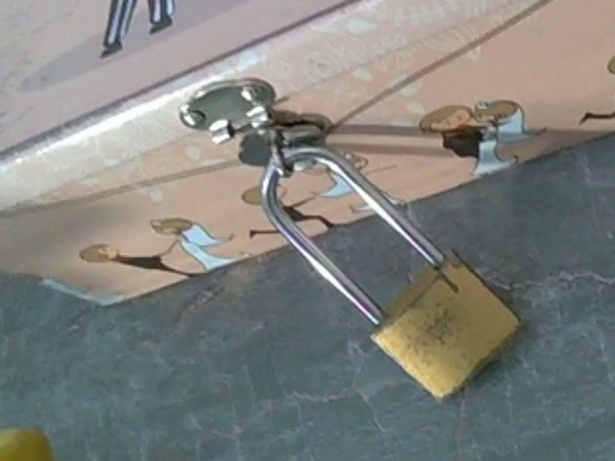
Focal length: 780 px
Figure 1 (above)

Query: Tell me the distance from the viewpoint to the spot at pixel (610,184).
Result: around 19.8 cm
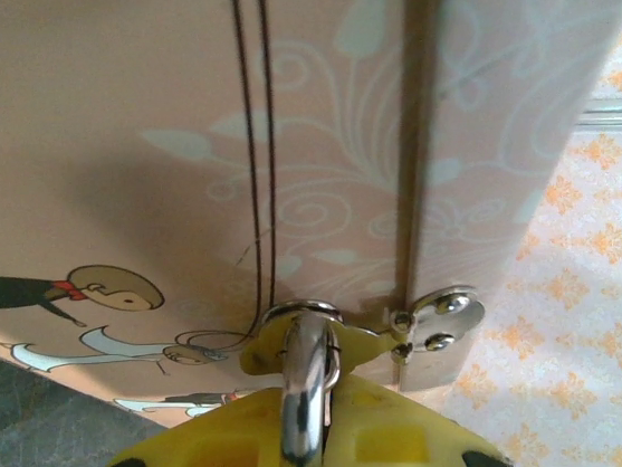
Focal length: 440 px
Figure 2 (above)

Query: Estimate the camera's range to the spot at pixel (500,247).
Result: around 6.6 cm
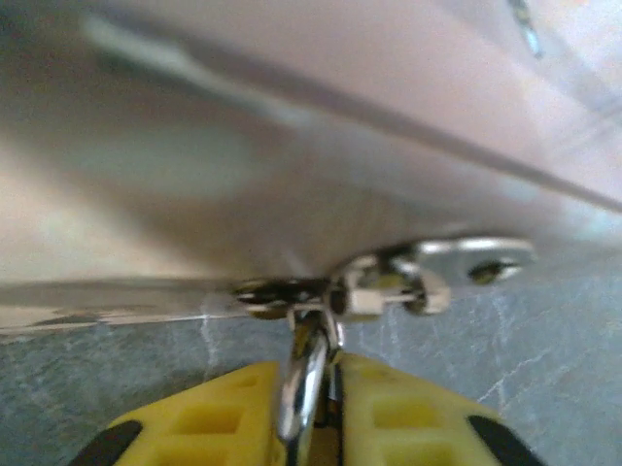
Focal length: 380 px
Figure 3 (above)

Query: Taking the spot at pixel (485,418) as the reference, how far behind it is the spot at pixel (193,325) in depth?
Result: around 3.4 cm
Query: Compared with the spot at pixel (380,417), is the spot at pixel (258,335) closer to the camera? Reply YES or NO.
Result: NO
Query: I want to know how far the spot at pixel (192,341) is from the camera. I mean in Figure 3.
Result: around 9.4 cm
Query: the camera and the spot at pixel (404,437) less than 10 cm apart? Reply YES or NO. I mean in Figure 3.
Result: YES
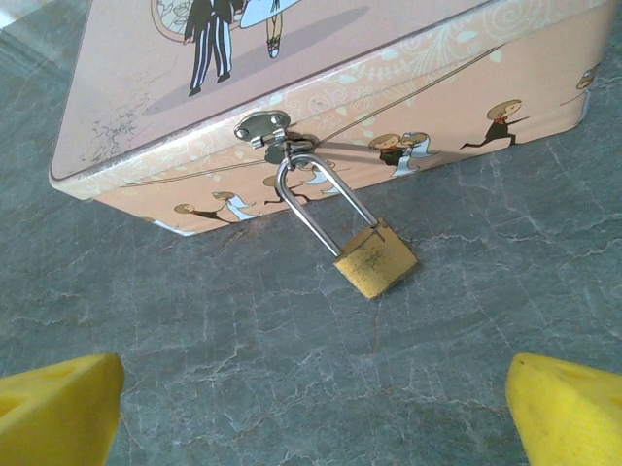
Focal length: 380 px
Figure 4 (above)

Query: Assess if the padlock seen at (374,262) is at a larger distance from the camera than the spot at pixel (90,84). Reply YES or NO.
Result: NO
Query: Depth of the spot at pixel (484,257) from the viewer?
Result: around 16.5 cm
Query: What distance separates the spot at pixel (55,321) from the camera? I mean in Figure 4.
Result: around 28.8 cm
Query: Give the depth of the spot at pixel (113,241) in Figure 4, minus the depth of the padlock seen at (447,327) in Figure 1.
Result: 9.6 cm
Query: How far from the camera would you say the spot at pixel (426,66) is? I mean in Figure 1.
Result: around 16.8 cm
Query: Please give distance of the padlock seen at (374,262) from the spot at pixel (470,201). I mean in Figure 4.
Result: around 5.4 cm
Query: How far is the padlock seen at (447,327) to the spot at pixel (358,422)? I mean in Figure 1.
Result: around 4.3 cm
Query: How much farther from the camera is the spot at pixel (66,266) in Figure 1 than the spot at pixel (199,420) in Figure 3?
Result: 18.0 cm
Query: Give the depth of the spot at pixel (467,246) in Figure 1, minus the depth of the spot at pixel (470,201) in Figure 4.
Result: 4.0 cm
